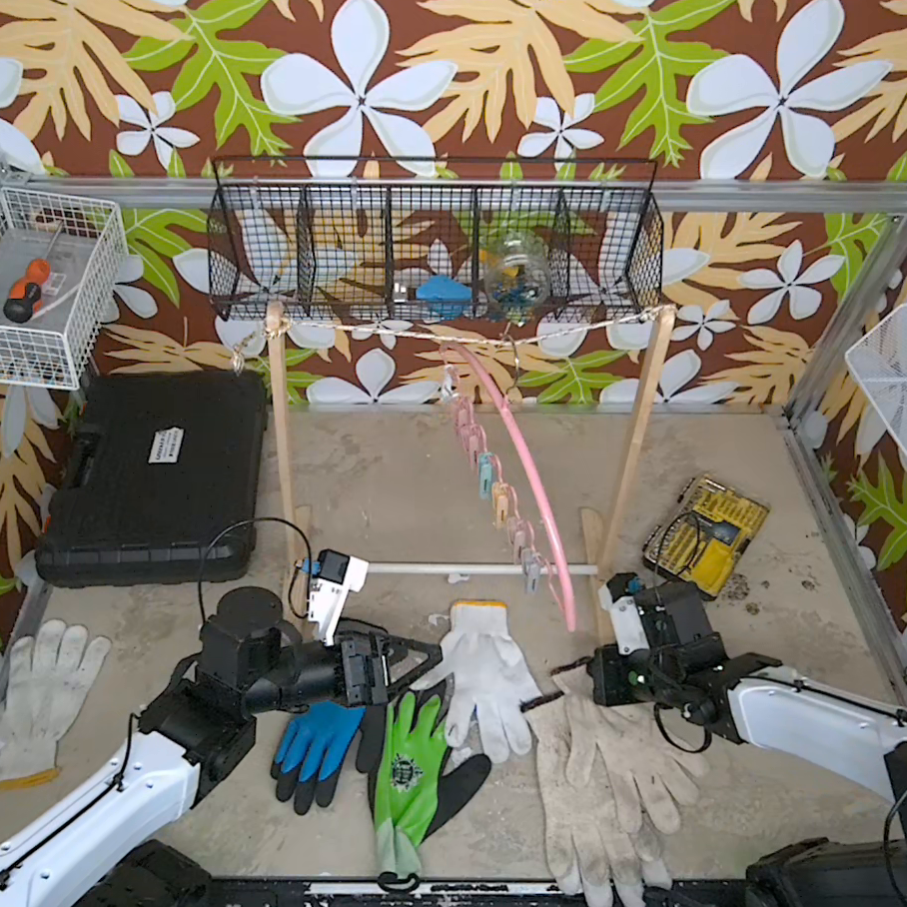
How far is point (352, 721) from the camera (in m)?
0.855
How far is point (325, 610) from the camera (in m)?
0.705
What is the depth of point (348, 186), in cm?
93.3
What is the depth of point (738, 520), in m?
1.064
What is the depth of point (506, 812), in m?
0.834
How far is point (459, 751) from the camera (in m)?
0.872
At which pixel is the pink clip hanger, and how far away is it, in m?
(560, 582), 0.723 m
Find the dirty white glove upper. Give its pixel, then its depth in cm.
(635, 752), 86.3 cm
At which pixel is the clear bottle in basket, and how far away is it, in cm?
(522, 256), 93.5 cm
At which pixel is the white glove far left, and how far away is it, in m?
(50, 671), 0.936 m
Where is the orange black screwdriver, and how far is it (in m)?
(27, 298), 0.815 m
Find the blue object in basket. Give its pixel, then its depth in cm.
(449, 300), 95.6 cm
